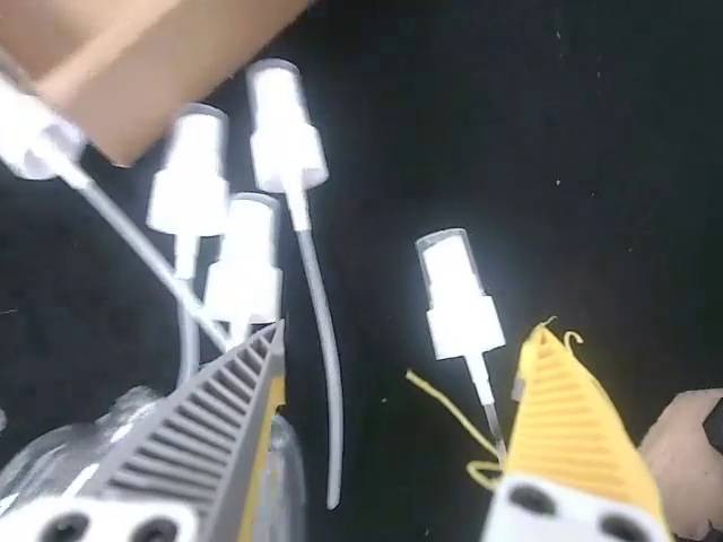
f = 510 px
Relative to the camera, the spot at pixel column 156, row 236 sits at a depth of 0.194 meters.
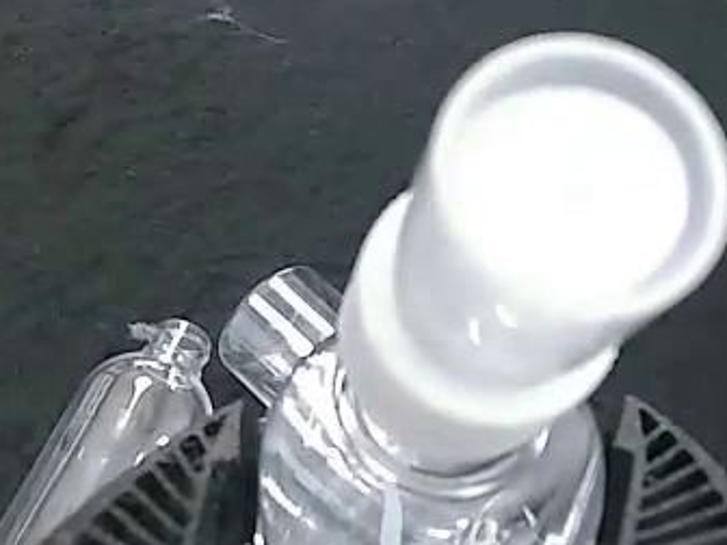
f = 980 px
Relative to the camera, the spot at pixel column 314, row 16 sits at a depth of 0.427 meters.
